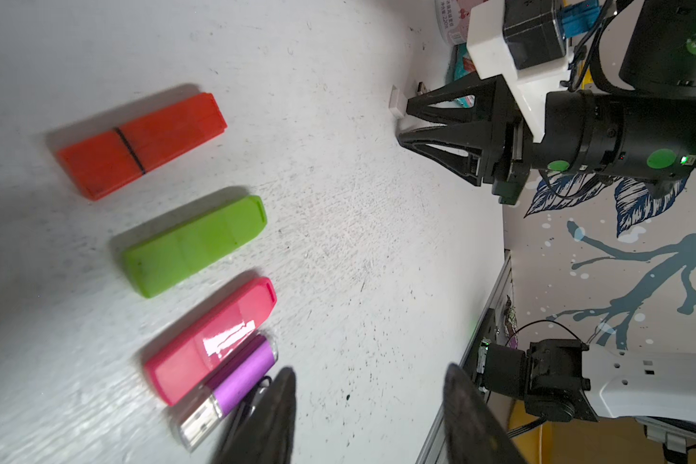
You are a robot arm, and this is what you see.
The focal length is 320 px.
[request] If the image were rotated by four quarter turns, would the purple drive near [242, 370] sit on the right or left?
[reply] left
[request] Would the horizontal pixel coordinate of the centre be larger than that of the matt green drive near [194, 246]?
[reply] yes
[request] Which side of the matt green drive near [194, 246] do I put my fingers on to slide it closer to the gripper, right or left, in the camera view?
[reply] left
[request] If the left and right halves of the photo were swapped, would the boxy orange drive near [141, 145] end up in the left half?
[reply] no
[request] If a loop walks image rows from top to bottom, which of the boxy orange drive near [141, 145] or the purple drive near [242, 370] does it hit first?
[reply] the boxy orange drive
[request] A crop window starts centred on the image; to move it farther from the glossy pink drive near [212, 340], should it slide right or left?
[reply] right
